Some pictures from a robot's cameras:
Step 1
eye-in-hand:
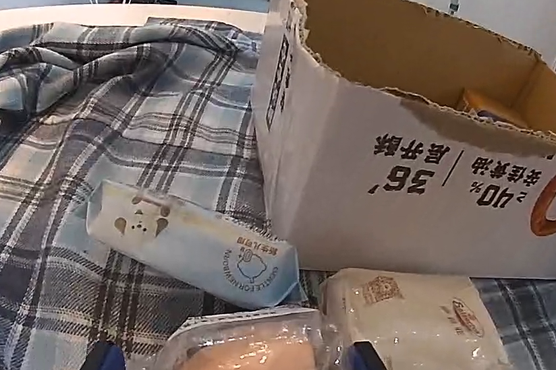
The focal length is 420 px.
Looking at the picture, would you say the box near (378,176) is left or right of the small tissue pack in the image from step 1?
right
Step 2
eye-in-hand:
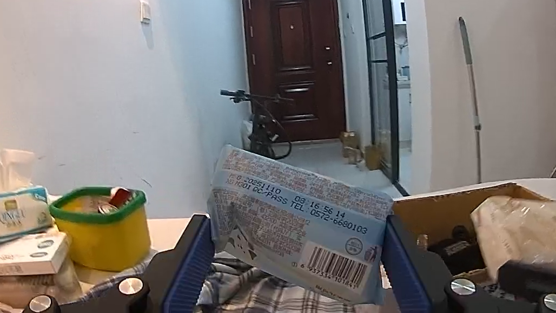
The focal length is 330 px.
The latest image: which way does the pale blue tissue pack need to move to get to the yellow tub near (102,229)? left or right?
left
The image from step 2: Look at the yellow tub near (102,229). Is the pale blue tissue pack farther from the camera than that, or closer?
closer
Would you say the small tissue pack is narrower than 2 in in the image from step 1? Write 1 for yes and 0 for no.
1
